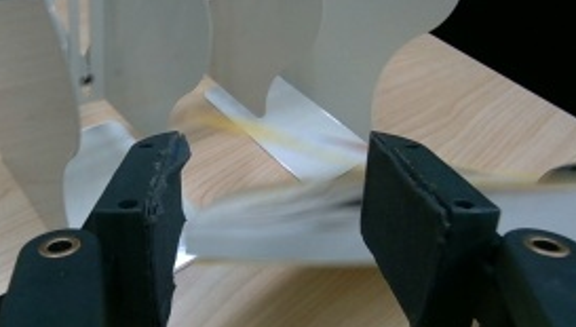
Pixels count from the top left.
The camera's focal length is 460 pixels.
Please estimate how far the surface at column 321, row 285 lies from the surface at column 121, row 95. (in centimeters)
roughly 18.2 centimeters
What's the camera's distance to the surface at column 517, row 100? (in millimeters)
roughly 531 millimeters
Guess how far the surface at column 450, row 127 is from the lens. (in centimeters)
roughly 45.3 centimeters
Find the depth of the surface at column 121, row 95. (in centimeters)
roughly 30.4 centimeters
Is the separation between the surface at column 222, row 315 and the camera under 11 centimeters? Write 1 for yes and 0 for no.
0
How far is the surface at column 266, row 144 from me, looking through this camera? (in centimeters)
roughly 36.5 centimeters
